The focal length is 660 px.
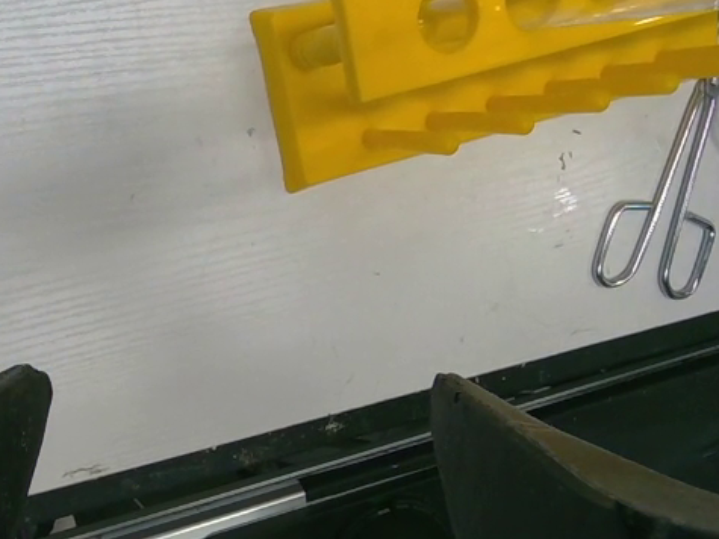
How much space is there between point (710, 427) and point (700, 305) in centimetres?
8.8

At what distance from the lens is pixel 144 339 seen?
29.4cm

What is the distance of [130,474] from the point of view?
307 mm

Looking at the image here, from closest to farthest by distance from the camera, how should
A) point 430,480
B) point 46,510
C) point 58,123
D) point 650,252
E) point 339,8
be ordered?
point 339,8 → point 58,123 → point 46,510 → point 430,480 → point 650,252

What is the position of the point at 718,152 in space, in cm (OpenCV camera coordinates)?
(19.8, -6.5, 40.4)

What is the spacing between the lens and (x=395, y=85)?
0.22 m

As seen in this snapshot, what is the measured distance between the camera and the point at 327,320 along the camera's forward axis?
1.080ft

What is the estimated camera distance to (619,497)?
0.08 meters

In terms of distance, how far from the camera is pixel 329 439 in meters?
0.35

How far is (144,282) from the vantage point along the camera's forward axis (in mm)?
288

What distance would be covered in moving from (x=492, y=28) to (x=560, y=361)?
0.742 feet

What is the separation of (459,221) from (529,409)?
12.9 cm

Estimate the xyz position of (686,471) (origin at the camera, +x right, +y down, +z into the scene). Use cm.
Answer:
(20.9, 13.2, 45.1)

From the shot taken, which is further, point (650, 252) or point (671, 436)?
point (671, 436)

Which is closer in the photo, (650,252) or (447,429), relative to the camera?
(447,429)

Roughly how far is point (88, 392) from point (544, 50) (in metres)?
0.23

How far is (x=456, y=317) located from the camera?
36.0 centimetres

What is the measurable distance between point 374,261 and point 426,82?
0.12m

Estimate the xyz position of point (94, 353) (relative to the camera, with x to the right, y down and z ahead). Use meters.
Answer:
(-0.122, 0.038, 0.285)

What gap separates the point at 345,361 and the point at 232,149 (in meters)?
0.12

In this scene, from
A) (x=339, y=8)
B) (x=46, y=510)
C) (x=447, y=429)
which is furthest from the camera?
(x=46, y=510)

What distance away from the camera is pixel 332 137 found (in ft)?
0.97

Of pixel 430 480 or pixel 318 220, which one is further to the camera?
pixel 430 480
